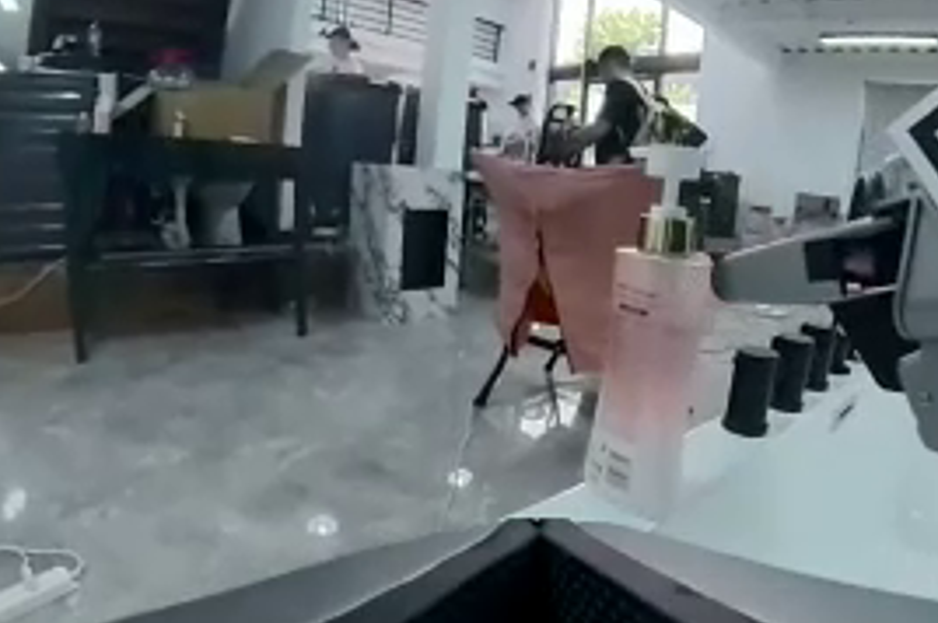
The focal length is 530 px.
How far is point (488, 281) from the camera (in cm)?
374.0
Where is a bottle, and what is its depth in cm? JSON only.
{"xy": [663, 281], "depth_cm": 34.2}
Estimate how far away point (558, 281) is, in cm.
149.8
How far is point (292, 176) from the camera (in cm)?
222.2
